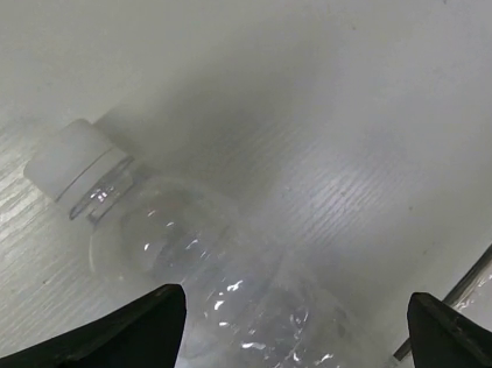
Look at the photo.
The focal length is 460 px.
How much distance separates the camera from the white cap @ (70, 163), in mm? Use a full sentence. Seen from the camera, the white cap @ (70, 163) lies at a depth of 190 mm.
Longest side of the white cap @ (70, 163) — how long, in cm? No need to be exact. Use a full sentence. The estimated length of the white cap @ (70, 163) is 3 cm.
